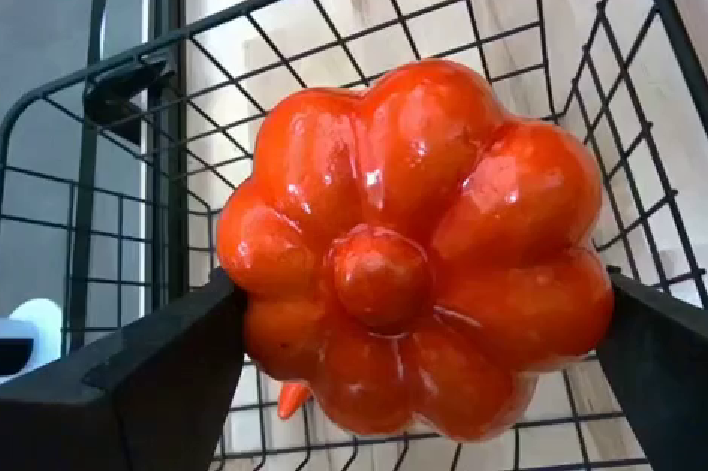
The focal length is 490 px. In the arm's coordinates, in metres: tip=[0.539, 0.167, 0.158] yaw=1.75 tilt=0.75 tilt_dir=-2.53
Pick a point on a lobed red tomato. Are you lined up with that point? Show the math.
Lobed red tomato: at (416, 239)
Going straight down, the gripper lands at: (421, 291)
Gap right in the picture ≈ 0.007 m
Gap up in the picture ≈ 0.005 m
Picture right, in the arm's axes = (cos(yaw), sin(yaw)) = (cos(1.75), sin(1.75)) = (-0.178, 0.984)
Picture up, in the arm's axes = (-sin(yaw), cos(yaw)) = (-0.984, -0.178)
Move = gap right × picture right + gap up × picture up = 0.007 × (-0.178, 0.984) + 0.005 × (-0.984, -0.178) = (-0.006, 0.006) m
Target = tip + move = (0.539, 0.167) + (-0.006, 0.006) = (0.533, 0.173) m
Length of the move = √((-0.006)² + 0.006²) = 0.008 m
Lined up (within 0.02 m)? 0.008 < 0.02, so yes
